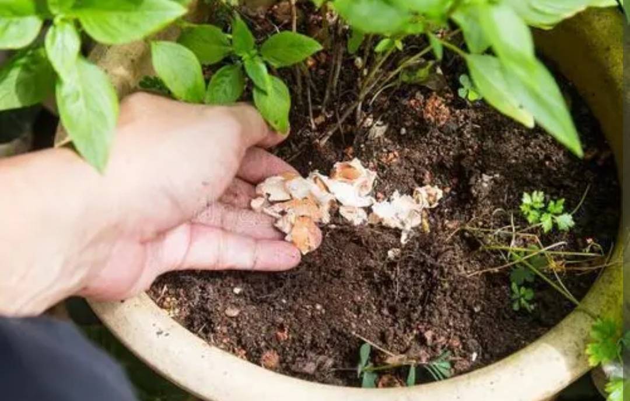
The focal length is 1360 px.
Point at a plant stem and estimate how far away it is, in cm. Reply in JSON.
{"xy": [538, 250], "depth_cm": 69.1}
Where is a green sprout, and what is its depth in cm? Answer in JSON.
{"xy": [545, 213], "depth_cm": 69.8}
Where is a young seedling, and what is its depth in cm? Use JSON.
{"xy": [233, 68], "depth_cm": 66.5}
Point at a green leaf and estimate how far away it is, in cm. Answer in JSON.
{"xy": [88, 111], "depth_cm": 57.1}
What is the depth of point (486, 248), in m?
0.702
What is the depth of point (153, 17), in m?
0.560
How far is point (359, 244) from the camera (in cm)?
70.9
